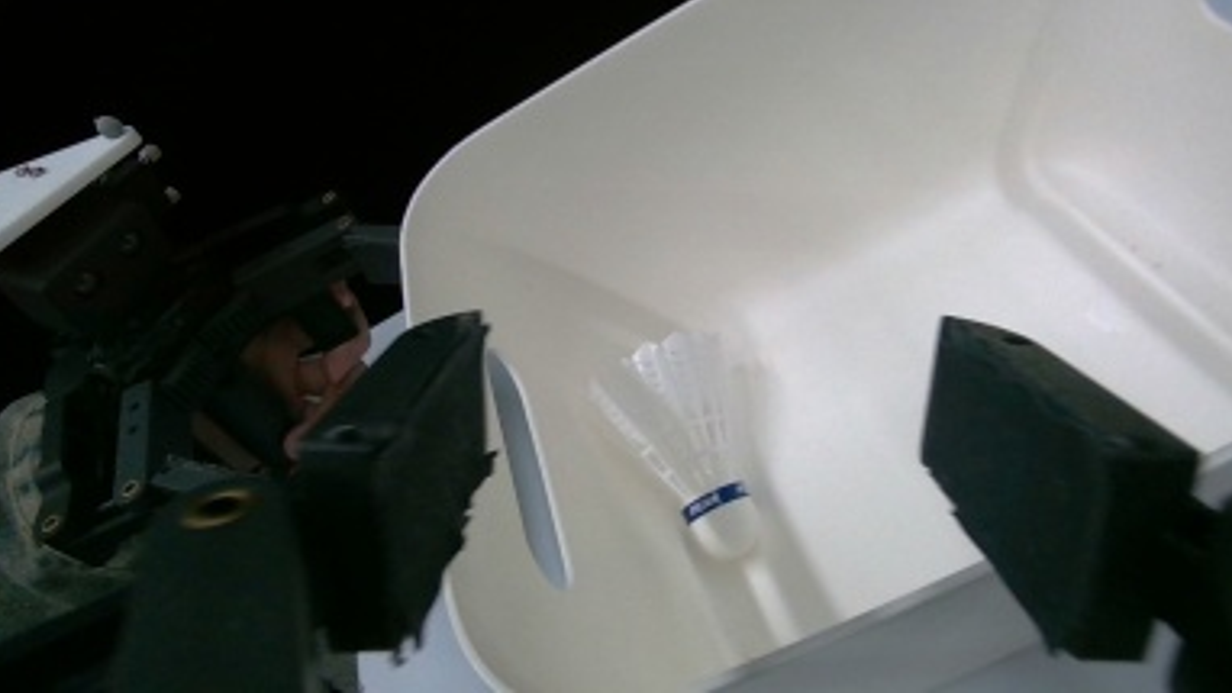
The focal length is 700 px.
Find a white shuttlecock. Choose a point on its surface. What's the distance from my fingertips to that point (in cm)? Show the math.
Where the fingertips would meet: pixel (692, 346), depth: about 11.2 cm
White shuttlecock: pixel (659, 394), depth: about 27.7 cm
Ahead = object depth - fingertip depth = 27.7 - 11.2 = 16.5 cm
Right of the fingertips: about 0.0 cm
Down from the fingertips: about 2.9 cm
Total distance = sqrt(ahead^2 + right^2 + down^2) = sqrt(16.5^2 + 0.0^2 + 2.9^2) = 16.8 cm
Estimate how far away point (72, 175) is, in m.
0.209
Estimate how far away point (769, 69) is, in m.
0.246
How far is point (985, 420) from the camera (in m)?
0.089
